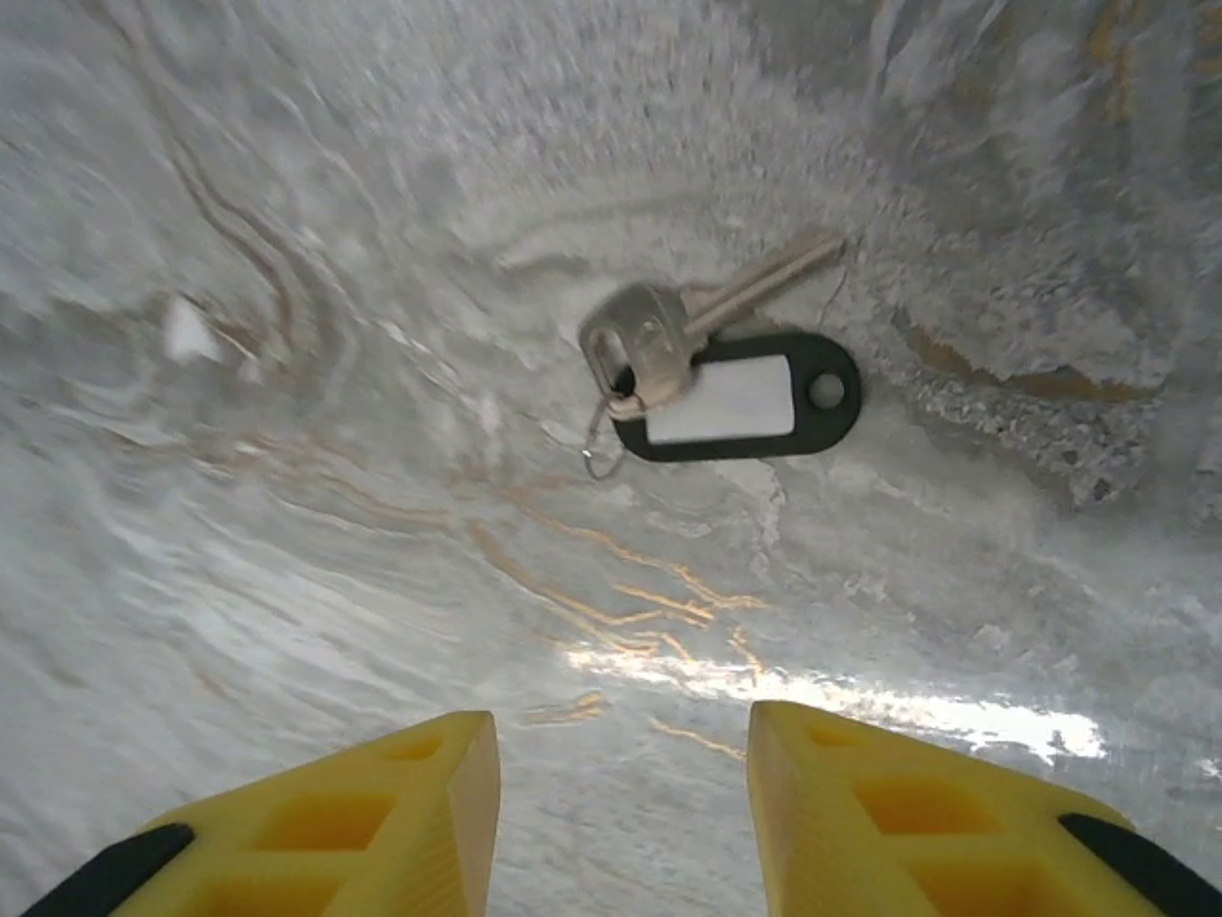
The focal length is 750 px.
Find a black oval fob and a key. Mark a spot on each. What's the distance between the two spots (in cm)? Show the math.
Black oval fob: pixel (745, 411), depth ≈ 14.0 cm
Key: pixel (646, 329), depth ≈ 14.6 cm
Gap across the image ≈ 2.5 cm
Depth gap = 14.6 - 14.0 = 0.6 cm
Total distance = √(gap across the image² + depth gap²) = √(2.5² + 0.6²) = 2.6 cm
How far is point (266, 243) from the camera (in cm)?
18.8
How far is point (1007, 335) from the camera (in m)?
0.118
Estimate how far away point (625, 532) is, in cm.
15.8
